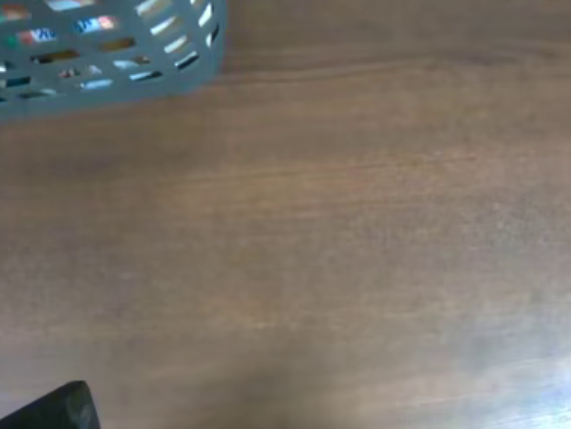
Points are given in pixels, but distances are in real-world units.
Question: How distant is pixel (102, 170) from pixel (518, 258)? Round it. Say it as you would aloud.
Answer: Thirty-one centimetres

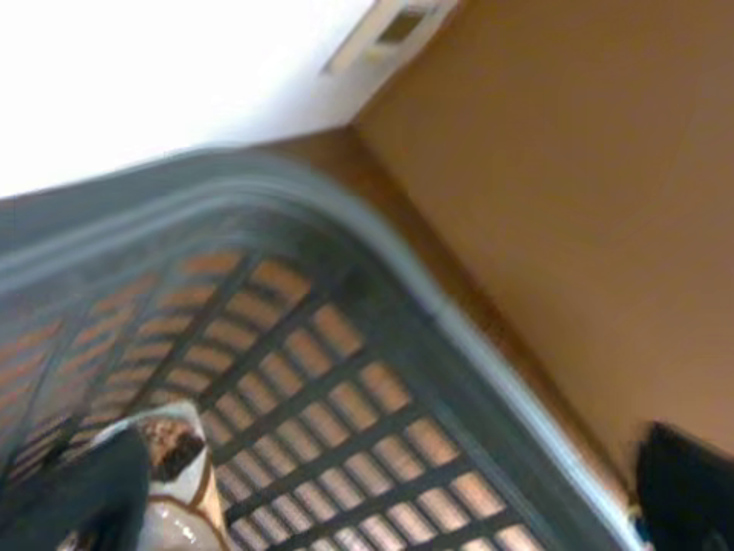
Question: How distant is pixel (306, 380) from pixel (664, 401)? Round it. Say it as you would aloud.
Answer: Seventy-one centimetres

